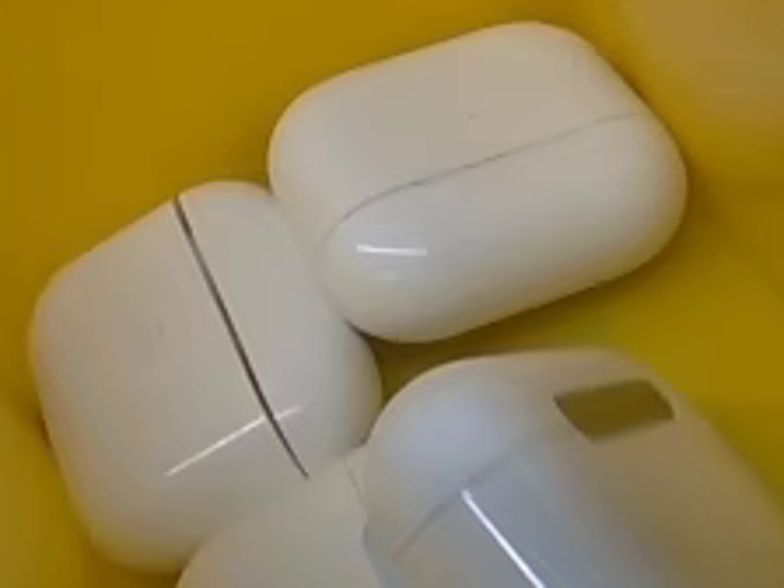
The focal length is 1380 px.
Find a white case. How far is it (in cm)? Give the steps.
Position in the image: (481, 176)
Endpoints: (301, 238), (651, 115)
Apparent size = √((651 - 301)² + (238 - 115)²) = 371 px
Actual size ≈ 4.6 cm
Depth = focal length · actual size / apparent size = 1380 · 4.6 / 371 = 17.1 cm
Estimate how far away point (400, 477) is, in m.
0.151
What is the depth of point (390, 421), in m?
0.159
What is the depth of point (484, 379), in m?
0.153
